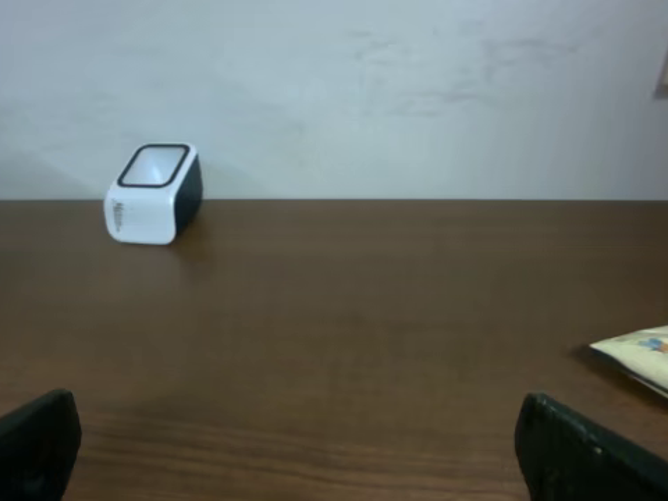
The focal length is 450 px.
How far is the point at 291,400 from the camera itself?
320mm

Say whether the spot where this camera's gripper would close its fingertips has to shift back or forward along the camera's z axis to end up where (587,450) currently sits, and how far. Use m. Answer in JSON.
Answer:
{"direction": "back", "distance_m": 0.019}

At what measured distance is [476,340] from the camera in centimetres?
37.8

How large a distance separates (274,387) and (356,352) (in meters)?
0.072

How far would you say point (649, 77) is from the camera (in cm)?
55.4

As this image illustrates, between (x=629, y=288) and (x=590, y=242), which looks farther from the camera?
(x=590, y=242)

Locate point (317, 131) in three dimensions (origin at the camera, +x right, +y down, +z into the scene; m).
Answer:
(-0.022, -0.157, 0.598)

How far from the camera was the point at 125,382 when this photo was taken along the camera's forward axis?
33.3 cm

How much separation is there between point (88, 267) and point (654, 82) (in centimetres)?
68.7

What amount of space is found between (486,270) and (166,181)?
0.368 m

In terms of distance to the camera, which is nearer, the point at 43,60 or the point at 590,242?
the point at 590,242

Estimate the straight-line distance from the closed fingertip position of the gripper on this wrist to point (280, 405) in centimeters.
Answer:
23.5

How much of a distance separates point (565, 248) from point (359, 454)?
13.84 inches

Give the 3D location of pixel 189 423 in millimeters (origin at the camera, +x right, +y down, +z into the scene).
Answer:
(-99, 118, 300)

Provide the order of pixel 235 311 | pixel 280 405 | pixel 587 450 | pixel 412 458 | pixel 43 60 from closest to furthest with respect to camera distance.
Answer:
pixel 587 450
pixel 412 458
pixel 280 405
pixel 235 311
pixel 43 60

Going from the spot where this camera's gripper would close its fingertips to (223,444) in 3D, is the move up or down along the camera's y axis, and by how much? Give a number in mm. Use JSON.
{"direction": "down", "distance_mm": 91}

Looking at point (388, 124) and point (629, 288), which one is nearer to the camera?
point (629, 288)

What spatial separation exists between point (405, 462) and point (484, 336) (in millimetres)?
143

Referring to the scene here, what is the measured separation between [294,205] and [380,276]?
0.206 m

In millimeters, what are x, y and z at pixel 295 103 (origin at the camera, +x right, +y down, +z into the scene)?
(-51, -190, 581)

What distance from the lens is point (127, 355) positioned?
357 mm

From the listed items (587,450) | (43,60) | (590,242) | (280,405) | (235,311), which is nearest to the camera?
(587,450)

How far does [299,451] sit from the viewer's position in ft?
0.932

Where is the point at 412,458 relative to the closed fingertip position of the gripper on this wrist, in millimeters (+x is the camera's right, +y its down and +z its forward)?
(56, 93, 187)

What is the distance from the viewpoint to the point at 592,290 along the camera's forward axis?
1.448ft

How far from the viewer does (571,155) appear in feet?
1.971

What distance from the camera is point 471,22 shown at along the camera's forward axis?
20.94 inches
